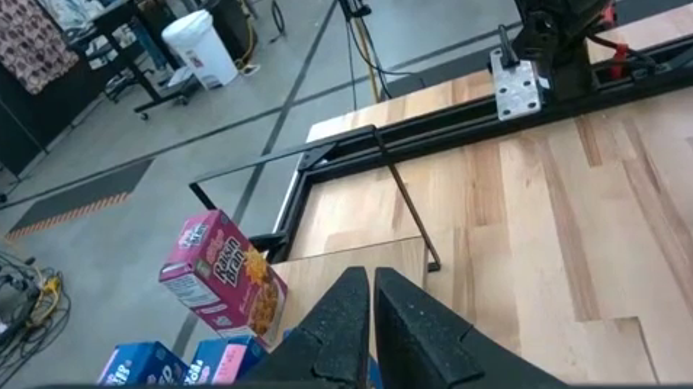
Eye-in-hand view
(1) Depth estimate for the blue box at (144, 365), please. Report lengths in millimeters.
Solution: 318 millimeters.
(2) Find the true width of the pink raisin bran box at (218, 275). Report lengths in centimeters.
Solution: 8.0 centimeters.
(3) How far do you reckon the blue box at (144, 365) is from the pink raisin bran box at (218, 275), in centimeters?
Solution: 10.4 centimeters.
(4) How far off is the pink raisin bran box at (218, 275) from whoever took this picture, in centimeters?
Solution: 40.5 centimeters.
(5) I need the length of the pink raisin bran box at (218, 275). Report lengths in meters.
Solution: 0.129 meters.
